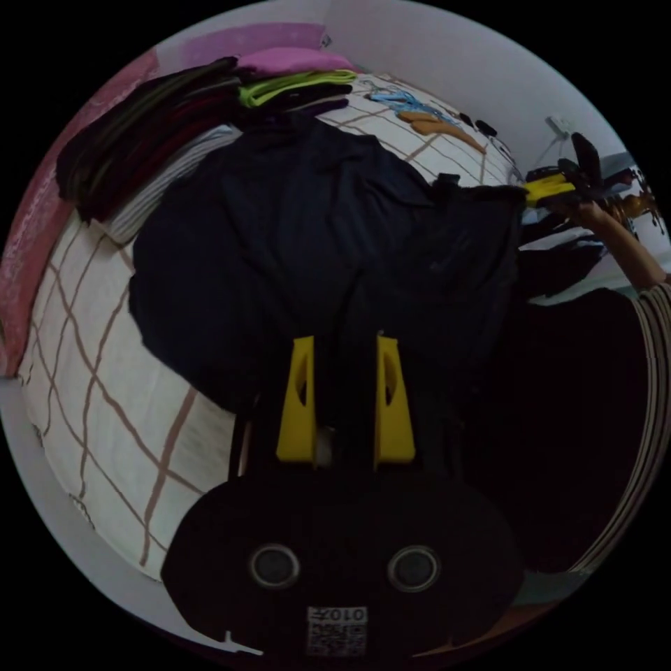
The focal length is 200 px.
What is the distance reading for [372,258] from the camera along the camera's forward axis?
0.852 feet

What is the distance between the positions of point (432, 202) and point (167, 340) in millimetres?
502

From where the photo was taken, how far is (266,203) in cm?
23.4

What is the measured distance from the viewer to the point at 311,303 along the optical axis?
23.3 cm

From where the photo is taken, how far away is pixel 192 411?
0.195 metres

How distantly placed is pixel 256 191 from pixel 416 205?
280 mm

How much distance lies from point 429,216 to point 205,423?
485mm

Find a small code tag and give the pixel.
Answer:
(337, 629)

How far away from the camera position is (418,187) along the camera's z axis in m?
0.308

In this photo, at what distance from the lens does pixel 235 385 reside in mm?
200

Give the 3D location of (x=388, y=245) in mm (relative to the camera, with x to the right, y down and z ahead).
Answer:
(74, -146, 269)

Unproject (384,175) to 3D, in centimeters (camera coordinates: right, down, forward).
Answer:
(8.6, -31.8, 28.6)

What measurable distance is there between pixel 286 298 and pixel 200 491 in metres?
0.291

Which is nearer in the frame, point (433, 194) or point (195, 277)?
point (195, 277)

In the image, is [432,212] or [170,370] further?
[432,212]

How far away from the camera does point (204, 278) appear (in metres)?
0.204

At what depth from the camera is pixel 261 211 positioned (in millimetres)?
231
